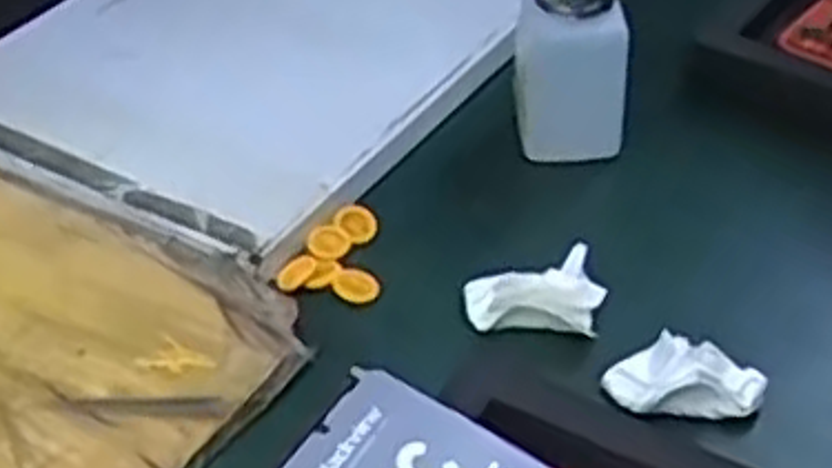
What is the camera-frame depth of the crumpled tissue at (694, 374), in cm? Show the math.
Edge pixels: (604, 372), (767, 385)
Physical size parallel to the image plane ~ 6.7 cm
Size in the image = sqrt((767 - 604)**2 + (385 - 372)**2) = 164 px
Focal length ~ 1240 px
Distance = focal length * physical size / size in the image = 1240 * 6.7 / 164 = 50.7 cm
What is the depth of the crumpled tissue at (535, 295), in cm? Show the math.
Edge pixels: (473, 329), (600, 285)
Physical size parallel to the image plane ~ 5.9 cm
Size in the image = sqrt((600 - 473)**2 + (329 - 285)**2) = 134 px
Distance = focal length * physical size / size in the image = 1240 * 5.9 / 134 = 54.6 cm
